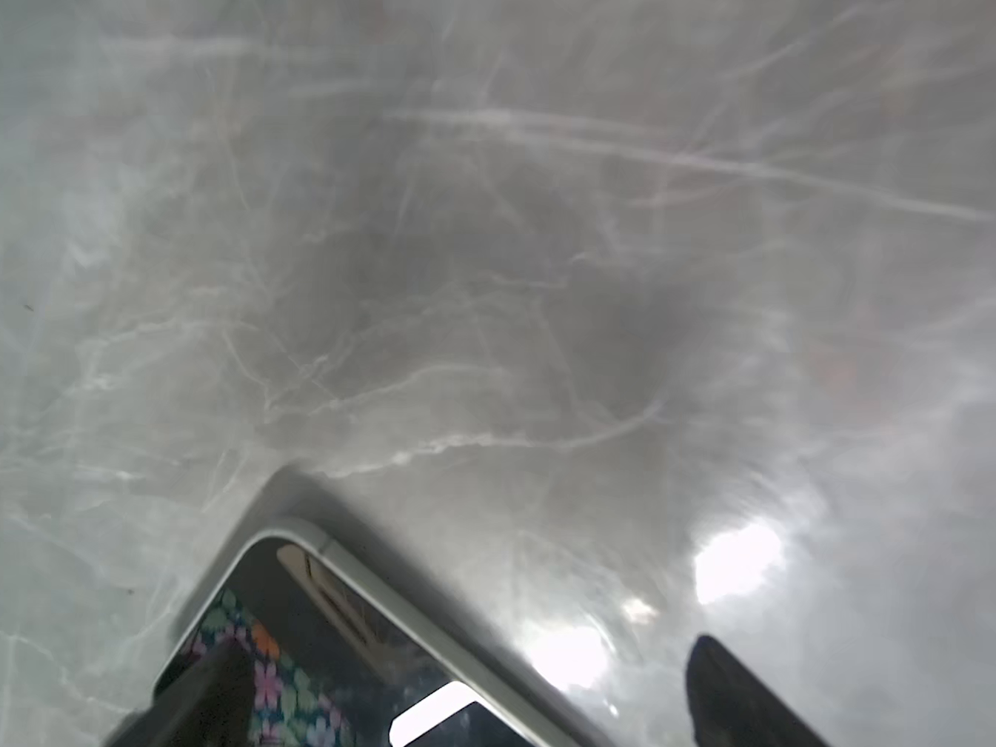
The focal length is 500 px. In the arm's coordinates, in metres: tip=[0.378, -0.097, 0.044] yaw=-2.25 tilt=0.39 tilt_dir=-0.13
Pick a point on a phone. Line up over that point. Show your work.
Phone: at (393, 737)
Going straight down, the gripper lands at: (479, 582)
Error right in the picture ~ -0.022 m
Error up in the picture ~ -0.038 m
Picture right, in the arm's axes = (cos(yaw), sin(yaw)) = (cos(-2.25), sin(-2.25)) = (-0.628, -0.778)
Picture up, in the arm's axes = (-sin(yaw), cos(yaw)) = (0.778, -0.628)
Move = error right * picture right + error up * picture up = -0.022 * (-0.628, -0.778) + (-0.038) * (0.778, -0.628) = (-0.016, 0.041) m
Target = tip + move = (0.378, -0.097) + (-0.016, 0.041) = (0.362, -0.056) m
Distance to move = sqrt((-0.016)**2 + 0.041**2) = 0.044 m
Lined up before the move (within 0.02 m)? 0.044 >= 0.02, so no
